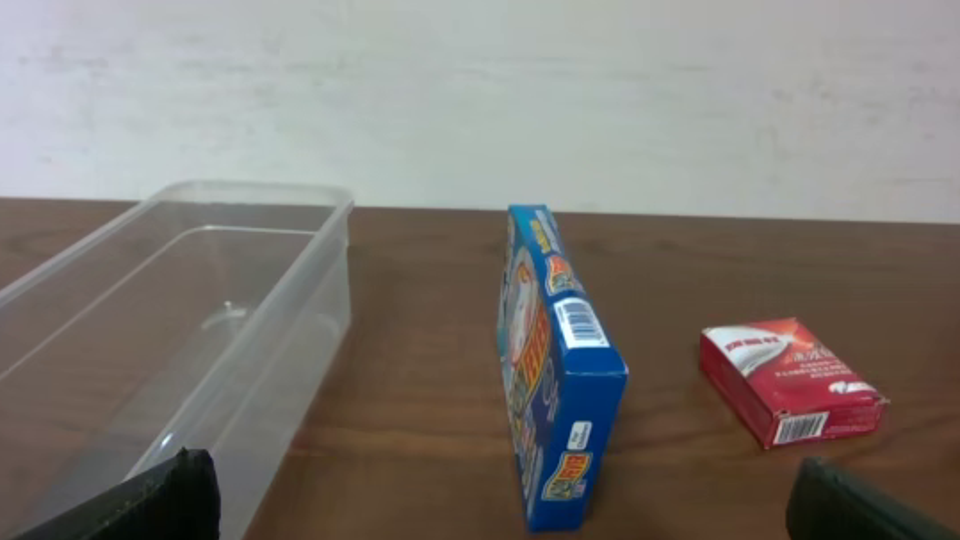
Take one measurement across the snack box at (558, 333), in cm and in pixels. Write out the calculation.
True span ≈ 17.9 cm
Edge pixels: (539, 205), (585, 510)
Span in the image = √((585 − 539)² + (510 − 205)²) = 308 px
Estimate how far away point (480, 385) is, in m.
0.376
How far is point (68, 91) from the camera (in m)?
0.551
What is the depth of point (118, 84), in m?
0.546
